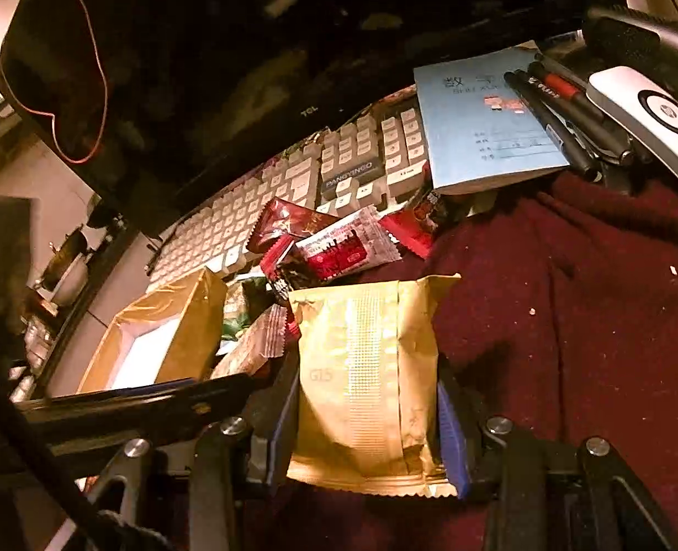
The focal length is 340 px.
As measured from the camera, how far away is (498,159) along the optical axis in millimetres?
170

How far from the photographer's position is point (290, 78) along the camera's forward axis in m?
0.29

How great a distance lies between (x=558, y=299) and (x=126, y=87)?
0.45m

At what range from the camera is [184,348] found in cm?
22.9

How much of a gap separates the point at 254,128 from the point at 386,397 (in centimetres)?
33.9

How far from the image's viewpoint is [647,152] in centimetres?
11.1

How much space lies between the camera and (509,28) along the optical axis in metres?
0.22

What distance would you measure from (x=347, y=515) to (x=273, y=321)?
109 millimetres

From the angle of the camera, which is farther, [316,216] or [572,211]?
[316,216]

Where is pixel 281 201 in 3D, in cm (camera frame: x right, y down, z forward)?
(-4.4, -5.5, 24.9)

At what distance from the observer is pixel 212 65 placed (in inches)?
11.10

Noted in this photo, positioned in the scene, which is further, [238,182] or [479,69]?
[238,182]

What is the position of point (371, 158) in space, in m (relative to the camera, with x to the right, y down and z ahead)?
(0.026, -0.095, 0.264)

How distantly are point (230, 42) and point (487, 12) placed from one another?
24.0 cm

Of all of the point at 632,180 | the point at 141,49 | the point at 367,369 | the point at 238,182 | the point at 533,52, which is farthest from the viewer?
the point at 238,182

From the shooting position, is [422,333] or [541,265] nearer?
[422,333]

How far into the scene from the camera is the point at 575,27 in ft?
0.65

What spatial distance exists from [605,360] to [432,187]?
139 mm

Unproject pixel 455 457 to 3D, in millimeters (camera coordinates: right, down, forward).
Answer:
(27, 44, 69)

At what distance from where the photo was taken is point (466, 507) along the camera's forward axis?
3.75 inches

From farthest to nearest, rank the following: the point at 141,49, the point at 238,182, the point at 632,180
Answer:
the point at 238,182
the point at 141,49
the point at 632,180

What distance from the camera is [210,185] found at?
0.41 metres
